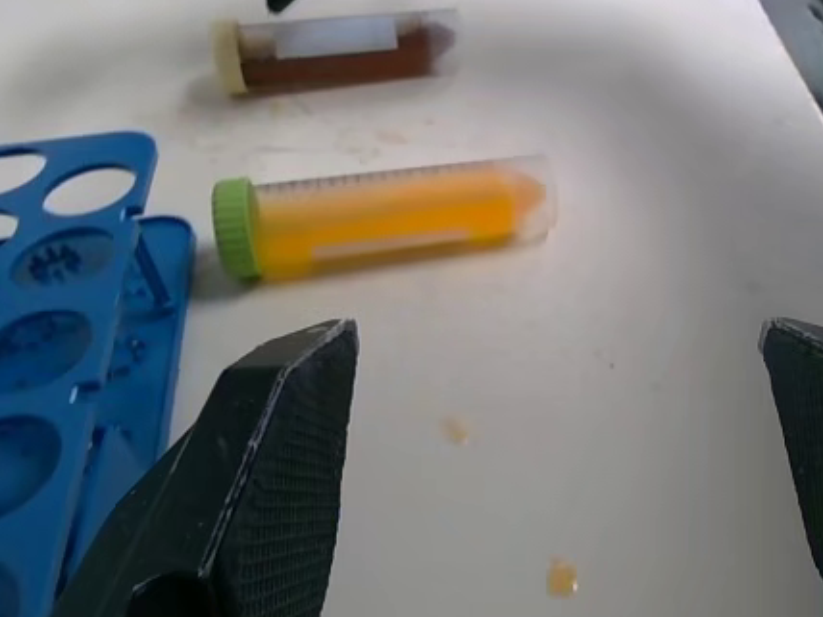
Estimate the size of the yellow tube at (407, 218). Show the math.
Real size ~ 12.0 cm
Edges: (217, 232), (552, 208)
Size in the image = sqrt((552 - 217)**2 + (232 - 208)**2) = 336 px
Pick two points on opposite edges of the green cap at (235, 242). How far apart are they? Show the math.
Real size ~ 3.3 cm
Edges: (232, 180), (238, 278)
Size in the image = sqrt((238 - 232)**2 + (278 - 180)**2) = 98 px
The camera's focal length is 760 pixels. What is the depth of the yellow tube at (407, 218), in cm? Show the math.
Distance = focal length * real size / size in the image = 760 * 12.0 / 336 = 27.1 cm
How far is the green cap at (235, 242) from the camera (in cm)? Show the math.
Distance = focal length * real size / size in the image = 760 * 3.3 / 98 = 25.6 cm
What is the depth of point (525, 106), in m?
0.35
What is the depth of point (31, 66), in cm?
39.2
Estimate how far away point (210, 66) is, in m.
0.39
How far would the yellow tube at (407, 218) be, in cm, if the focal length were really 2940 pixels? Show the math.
Distance = focal length * real size / size in the image = 2940 * 12.0 / 336 = 105.0 cm
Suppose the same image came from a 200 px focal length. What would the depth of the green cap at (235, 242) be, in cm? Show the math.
Distance = focal length * real size / size in the image = 200 * 3.3 / 98 = 6.7 cm
